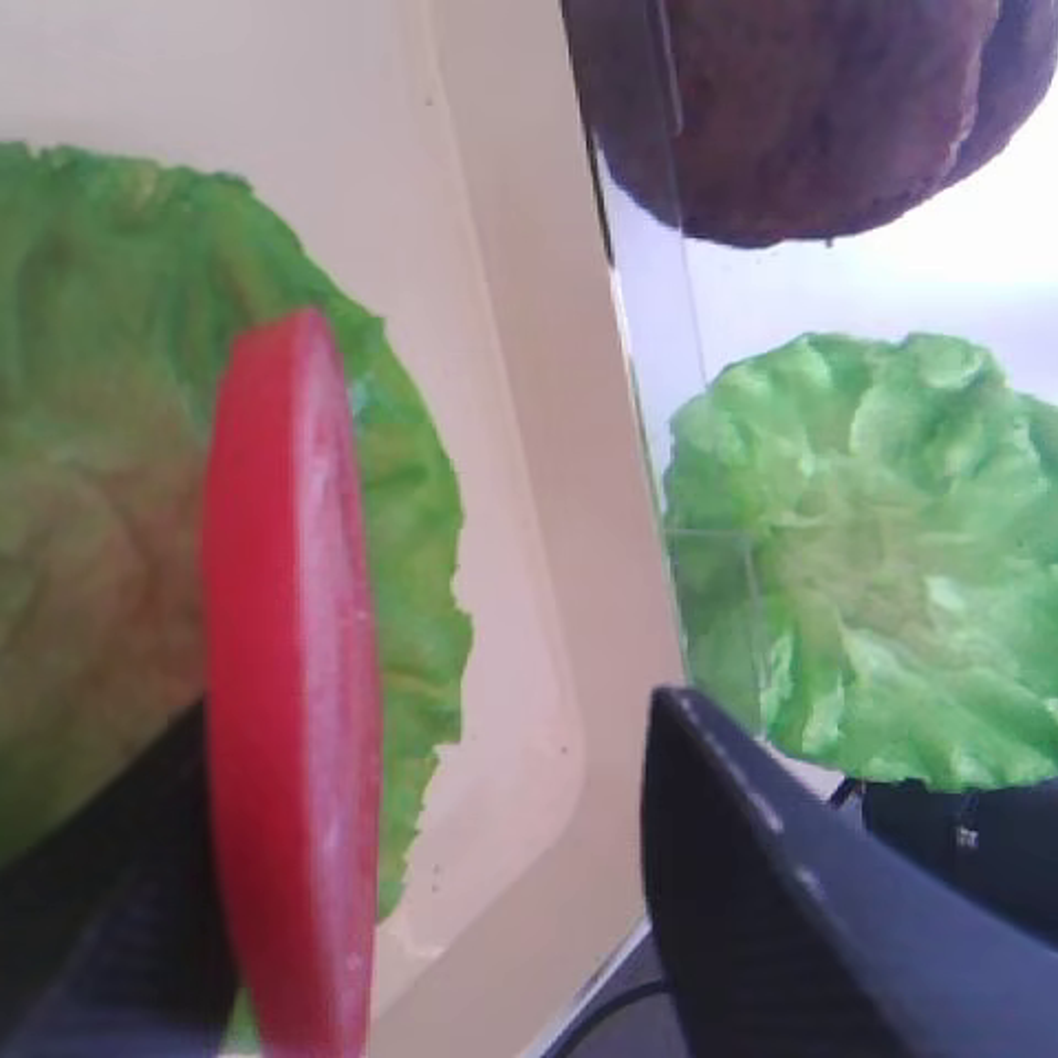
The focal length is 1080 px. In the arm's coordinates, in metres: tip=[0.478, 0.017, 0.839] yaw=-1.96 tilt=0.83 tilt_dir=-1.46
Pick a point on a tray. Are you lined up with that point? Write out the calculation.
Tray: pixel (408, 131)
Going straight down, the gripper lands at: (246, 679)
Error right in the image ≈ 0.049 m
Error up in the image ≈ 0.090 m
Image right, in the arm's axes = (cos(yaw), sin(yaw)) = (cos(-1.96), sin(-1.96)) = (-0.379, -0.925)
Image up, in the arm's axes = (-sin(yaw), cos(yaw)) = (0.925, -0.379)
Move = error right × image right + error up × image up = 0.049 × (-0.379, -0.925) + 0.090 × (0.925, -0.379) = (0.065, -0.079) m
New position = tip + move = (0.478, 0.017) + (0.065, -0.079) = (0.543, -0.062) m
Distance to move = √(0.065² + (-0.079)²) = 0.102 m
Lined up (within 0.02 m)? 0.102 ≥ 0.02, so no
